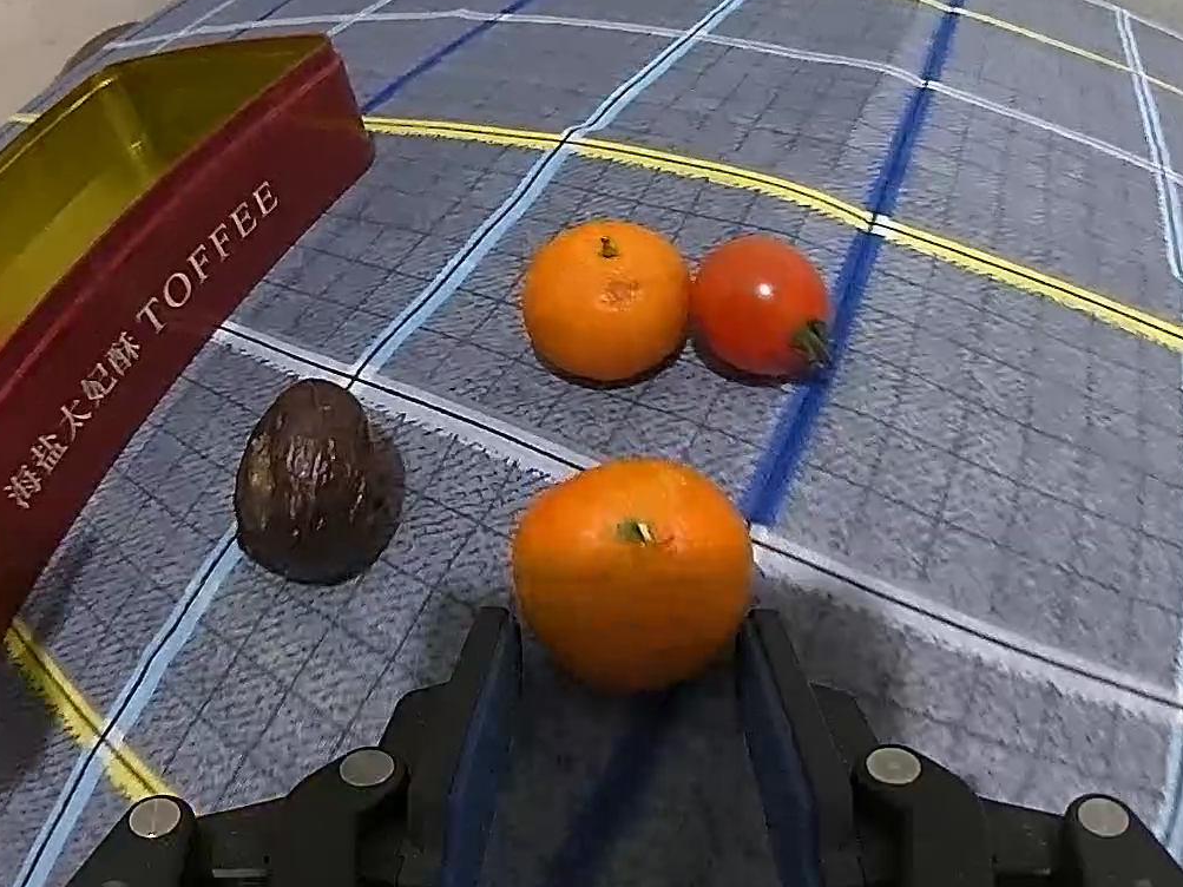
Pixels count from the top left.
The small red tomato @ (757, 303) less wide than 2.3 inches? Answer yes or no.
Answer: Yes.
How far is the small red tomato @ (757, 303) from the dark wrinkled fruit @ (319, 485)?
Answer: 3.7 inches.
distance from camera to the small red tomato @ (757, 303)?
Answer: 5.8 inches.
